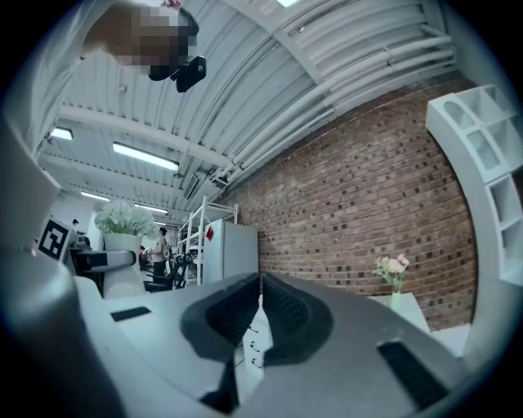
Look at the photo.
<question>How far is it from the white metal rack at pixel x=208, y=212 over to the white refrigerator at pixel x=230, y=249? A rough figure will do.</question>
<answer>42 in.</answer>
